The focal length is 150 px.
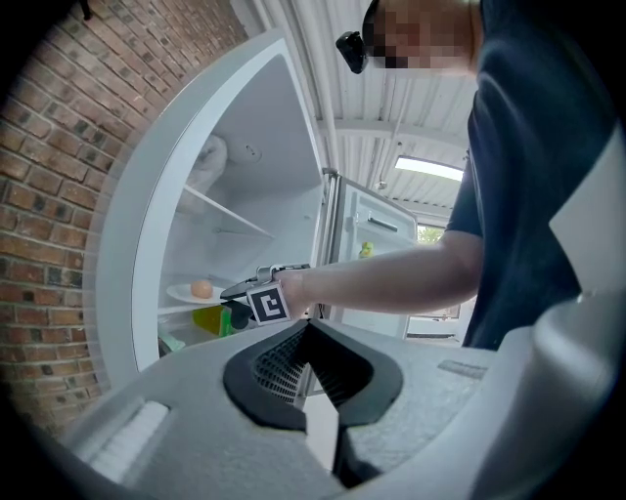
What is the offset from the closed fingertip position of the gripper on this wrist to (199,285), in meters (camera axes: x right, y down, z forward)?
(-0.243, 0.024, 0.147)

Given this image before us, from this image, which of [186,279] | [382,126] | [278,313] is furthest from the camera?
[382,126]

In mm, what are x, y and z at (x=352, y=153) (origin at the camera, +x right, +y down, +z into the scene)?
(643, -1531, 2103)

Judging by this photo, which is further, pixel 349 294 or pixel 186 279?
pixel 186 279

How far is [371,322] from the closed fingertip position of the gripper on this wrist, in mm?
500

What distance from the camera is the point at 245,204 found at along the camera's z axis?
565 mm

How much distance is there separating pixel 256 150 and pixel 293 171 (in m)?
0.134

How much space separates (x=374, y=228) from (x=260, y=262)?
41.8 centimetres

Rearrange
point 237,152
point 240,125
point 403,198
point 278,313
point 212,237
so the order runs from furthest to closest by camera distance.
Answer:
point 403,198 > point 212,237 > point 237,152 > point 240,125 > point 278,313

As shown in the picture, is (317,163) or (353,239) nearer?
(317,163)

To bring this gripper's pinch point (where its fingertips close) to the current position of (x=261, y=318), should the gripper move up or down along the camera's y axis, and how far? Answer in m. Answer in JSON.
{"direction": "down", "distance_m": 0.044}

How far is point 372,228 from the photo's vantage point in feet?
1.625

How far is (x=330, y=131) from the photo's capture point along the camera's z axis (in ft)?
4.446

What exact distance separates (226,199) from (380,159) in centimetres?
240.6

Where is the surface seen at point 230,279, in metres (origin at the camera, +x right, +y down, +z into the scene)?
(-0.314, 0.121, 0.515)

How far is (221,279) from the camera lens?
1.705 ft

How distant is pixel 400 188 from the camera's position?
2644 mm

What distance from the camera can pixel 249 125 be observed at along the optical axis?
27.3cm

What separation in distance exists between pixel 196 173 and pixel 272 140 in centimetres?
20.8

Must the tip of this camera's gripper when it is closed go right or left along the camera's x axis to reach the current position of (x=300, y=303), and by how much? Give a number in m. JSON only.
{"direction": "left", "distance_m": 0.026}

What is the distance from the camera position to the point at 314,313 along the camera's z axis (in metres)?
0.439

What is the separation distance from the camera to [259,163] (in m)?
0.414

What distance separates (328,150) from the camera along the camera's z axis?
6.165ft

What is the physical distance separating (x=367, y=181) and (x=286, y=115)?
2.918 m

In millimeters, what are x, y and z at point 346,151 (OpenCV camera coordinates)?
(544, -1549, 2086)

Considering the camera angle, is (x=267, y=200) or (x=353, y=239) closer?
(x=353, y=239)

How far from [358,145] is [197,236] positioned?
238.3cm
